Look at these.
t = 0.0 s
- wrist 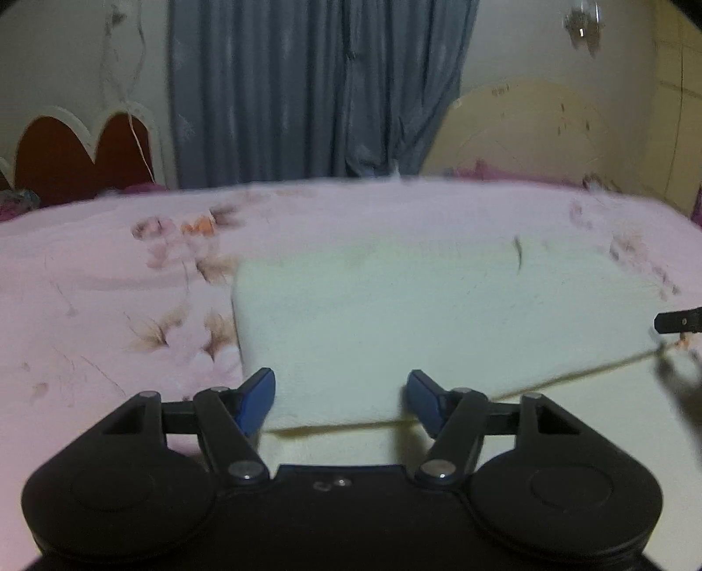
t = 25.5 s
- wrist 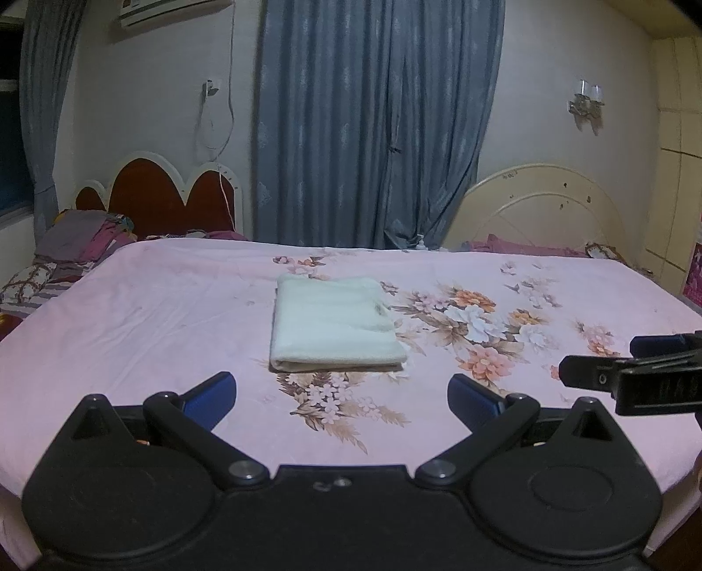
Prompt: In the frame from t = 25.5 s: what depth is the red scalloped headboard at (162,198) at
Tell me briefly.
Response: Approximately 70.0 inches.

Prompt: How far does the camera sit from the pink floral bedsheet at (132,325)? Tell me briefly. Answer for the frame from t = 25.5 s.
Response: About 18.3 inches.

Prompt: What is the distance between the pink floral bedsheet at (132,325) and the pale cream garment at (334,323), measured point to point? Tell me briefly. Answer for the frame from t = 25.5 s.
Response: That's roughly 13.4 inches.

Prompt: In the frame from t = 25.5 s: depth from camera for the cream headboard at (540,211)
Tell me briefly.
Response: Depth: 72.1 inches.

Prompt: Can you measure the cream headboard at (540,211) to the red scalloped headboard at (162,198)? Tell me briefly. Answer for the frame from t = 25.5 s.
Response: They're about 96.7 inches apart.

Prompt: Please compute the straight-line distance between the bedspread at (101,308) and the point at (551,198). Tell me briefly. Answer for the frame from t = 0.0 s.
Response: About 24.3 inches, straight-line.

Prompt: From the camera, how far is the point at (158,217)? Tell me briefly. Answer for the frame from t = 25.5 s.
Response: That's 71.4 inches.

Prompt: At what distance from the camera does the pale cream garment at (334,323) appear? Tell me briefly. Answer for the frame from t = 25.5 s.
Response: Roughly 18.9 inches.

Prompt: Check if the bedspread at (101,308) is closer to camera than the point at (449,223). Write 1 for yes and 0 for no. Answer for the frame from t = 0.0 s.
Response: 1

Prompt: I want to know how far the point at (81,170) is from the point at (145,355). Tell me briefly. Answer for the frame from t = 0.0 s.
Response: 64.4 inches

